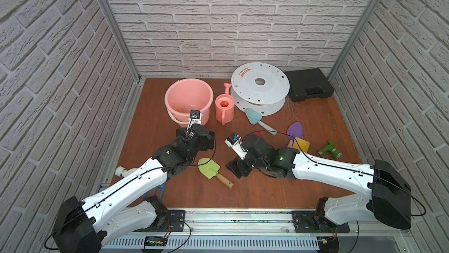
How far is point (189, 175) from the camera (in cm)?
86.9
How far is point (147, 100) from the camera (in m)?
1.12
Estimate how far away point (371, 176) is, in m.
0.45
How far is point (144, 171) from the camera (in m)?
0.50
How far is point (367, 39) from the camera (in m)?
0.95
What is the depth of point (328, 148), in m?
0.92
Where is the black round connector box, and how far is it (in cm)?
(328, 246), 73.3 cm
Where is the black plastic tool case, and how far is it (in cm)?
(305, 84), 108.1 cm
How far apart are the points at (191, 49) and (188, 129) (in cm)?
64.2
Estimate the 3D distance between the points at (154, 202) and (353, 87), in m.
1.06
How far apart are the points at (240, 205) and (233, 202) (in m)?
0.03
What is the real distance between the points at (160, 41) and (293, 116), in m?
0.81
